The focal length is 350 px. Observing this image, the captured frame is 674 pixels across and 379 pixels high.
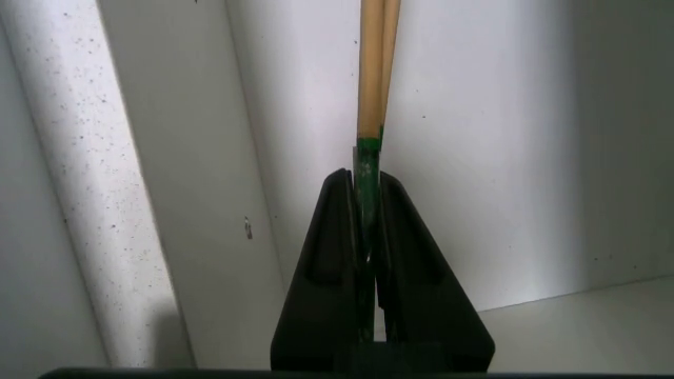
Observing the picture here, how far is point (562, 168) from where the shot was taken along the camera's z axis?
0.652 feet

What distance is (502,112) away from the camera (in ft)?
0.62

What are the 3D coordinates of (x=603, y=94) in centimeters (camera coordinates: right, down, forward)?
(15.1, -5.3, 19.0)

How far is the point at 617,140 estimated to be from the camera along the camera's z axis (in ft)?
0.64

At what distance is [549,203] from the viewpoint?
0.20 m

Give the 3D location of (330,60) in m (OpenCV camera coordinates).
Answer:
(-0.003, -0.070, 0.185)

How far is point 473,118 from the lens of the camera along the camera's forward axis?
0.626 ft

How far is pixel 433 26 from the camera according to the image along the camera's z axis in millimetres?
181

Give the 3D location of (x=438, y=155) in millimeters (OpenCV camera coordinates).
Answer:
(59, -19, 196)

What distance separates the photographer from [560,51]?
18.5cm

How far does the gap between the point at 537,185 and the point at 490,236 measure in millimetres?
40

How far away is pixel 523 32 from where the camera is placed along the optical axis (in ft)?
0.60

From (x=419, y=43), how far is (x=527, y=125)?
0.08 meters

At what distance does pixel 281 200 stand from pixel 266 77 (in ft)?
0.23

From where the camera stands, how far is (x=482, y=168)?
7.77 inches

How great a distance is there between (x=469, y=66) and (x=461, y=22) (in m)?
0.02

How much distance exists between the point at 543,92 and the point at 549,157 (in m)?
0.04

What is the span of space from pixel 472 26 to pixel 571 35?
55 mm
